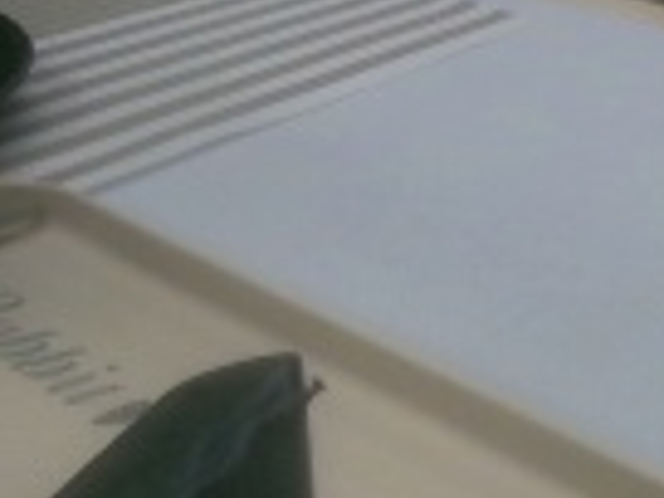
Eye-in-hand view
Where along the depth axis is point [456, 41], counting from the camera? 51.2 cm
How far is point [544, 227] from where the picture was taken? 35.5 cm
So how far away from us is point [617, 349] in this picture? 29.1 cm
